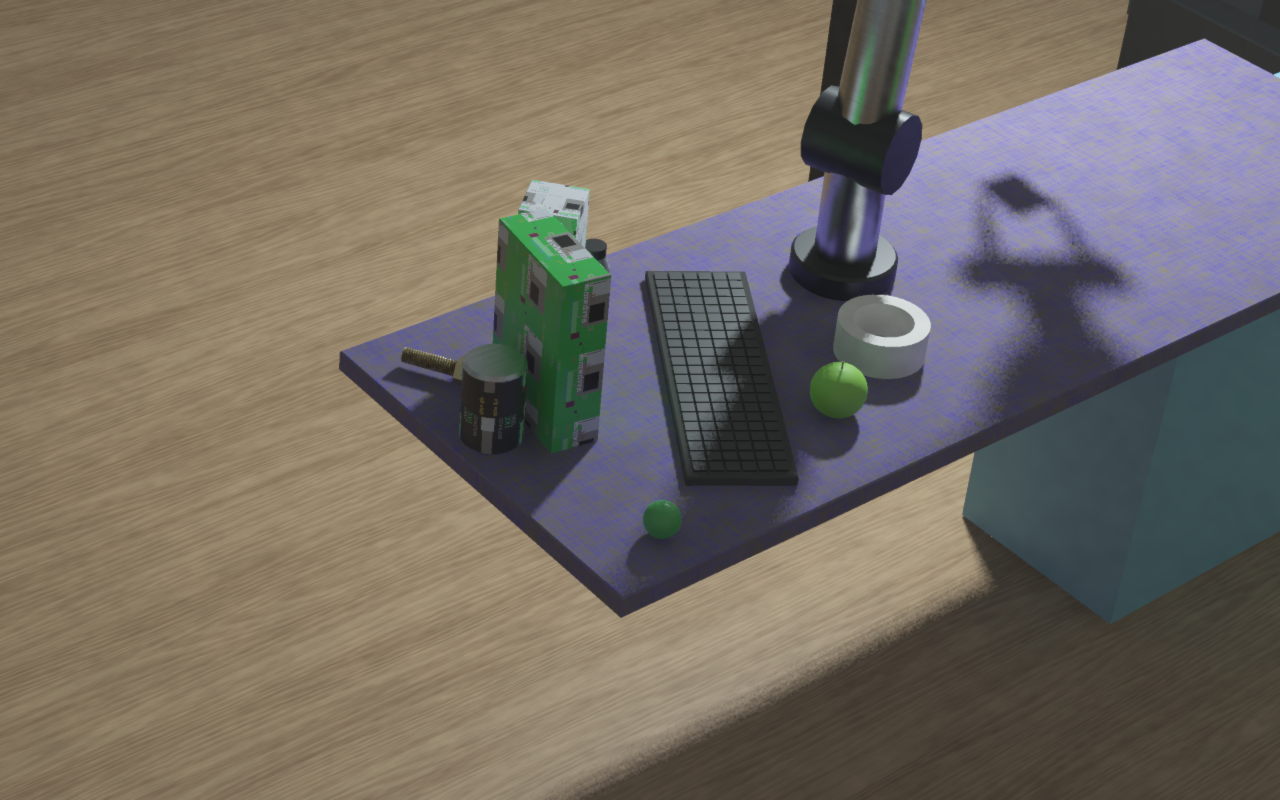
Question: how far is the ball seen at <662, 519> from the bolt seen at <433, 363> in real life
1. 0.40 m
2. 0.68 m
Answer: 1

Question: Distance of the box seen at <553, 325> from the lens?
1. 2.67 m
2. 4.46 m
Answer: 1

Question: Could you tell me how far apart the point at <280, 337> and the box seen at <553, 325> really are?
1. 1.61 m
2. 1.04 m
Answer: 1

